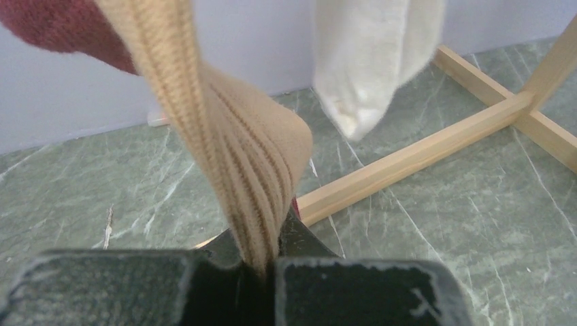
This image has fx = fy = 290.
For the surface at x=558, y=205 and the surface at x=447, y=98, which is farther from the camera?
surface at x=447, y=98
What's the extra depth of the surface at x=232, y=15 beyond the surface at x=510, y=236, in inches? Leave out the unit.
1.9
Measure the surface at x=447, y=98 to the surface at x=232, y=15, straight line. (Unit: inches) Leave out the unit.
11.0
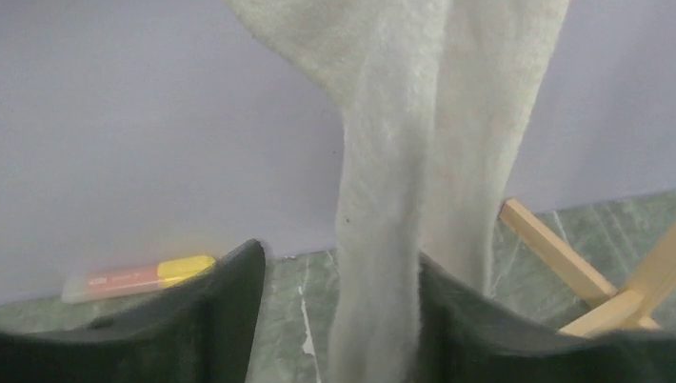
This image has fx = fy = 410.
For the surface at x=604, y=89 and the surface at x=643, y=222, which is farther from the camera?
surface at x=643, y=222
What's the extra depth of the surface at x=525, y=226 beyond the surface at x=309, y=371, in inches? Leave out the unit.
3.5
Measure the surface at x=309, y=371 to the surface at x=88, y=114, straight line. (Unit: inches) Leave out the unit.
8.9
